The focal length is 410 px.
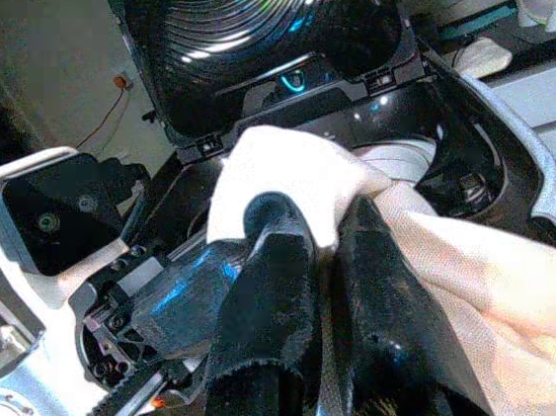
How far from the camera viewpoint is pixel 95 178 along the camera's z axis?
0.598ft

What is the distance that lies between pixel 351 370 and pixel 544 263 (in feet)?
0.218

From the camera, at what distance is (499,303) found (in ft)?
0.320

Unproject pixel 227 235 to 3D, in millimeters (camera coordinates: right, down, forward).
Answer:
(-13, 7, 108)

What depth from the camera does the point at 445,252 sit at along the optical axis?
0.328ft

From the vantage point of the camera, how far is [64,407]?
0.212 metres

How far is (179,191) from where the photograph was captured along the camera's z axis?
766 mm

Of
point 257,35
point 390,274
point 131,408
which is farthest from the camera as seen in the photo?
point 257,35

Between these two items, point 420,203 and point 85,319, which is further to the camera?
point 85,319

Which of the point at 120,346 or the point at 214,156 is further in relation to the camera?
the point at 214,156

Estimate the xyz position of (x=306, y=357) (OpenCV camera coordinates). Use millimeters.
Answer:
(4, 21, 58)

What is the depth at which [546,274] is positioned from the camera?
9.8 centimetres

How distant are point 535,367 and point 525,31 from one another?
4.153 ft

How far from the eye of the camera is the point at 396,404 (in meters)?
0.058

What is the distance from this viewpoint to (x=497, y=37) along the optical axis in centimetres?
114.8

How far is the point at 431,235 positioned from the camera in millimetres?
101

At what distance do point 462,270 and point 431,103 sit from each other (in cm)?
58.8

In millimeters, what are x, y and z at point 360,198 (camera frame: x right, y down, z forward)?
(18, -2, 89)

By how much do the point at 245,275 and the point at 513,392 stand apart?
6.8cm

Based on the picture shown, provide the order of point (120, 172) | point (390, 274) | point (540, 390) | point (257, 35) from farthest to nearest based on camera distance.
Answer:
1. point (257, 35)
2. point (120, 172)
3. point (540, 390)
4. point (390, 274)

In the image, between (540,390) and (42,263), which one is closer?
(540,390)

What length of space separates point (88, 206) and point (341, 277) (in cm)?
14.2
